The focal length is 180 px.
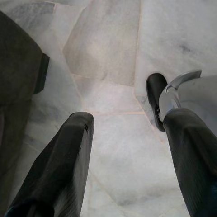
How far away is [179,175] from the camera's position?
8.2 centimetres

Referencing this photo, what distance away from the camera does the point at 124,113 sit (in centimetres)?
62.6

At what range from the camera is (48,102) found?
67.0 cm

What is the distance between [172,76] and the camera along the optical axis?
0.59m

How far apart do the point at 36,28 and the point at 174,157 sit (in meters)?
0.68

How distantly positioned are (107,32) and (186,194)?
0.60 metres

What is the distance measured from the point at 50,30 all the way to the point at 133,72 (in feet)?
1.05

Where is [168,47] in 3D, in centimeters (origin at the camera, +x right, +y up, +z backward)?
(19.2, 19.7, -57.9)

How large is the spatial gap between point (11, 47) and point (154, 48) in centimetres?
40.4

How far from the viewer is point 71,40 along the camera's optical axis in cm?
62.3

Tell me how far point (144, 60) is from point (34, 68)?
33.6 centimetres

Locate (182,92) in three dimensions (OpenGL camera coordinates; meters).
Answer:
(0.103, 0.022, -0.251)

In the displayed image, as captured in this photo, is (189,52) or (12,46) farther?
(189,52)

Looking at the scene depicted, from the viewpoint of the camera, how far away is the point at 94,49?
615 millimetres

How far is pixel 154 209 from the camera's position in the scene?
67.6 centimetres

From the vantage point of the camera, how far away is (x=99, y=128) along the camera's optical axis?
65.3cm

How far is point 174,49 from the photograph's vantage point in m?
0.58

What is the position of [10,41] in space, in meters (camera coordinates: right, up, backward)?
(-0.216, 0.149, -0.412)

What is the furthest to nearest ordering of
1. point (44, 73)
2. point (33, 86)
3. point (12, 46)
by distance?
point (44, 73) → point (33, 86) → point (12, 46)

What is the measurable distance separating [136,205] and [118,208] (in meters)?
0.07

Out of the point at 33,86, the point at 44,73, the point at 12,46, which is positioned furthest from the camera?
the point at 44,73

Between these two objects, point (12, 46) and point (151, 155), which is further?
point (151, 155)

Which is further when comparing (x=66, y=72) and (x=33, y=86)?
(x=66, y=72)
